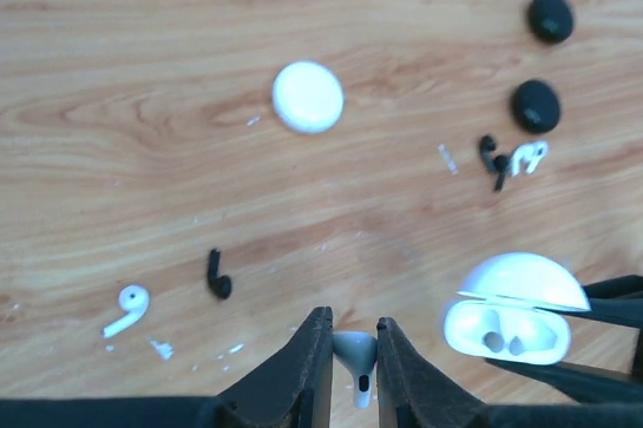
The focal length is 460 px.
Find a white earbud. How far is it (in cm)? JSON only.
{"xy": [132, 298], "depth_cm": 26.2}
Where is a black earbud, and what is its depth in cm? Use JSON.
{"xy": [220, 287], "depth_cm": 27.6}
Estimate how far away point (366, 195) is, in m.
0.337
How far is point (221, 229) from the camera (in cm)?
29.2
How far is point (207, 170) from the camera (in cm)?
29.5
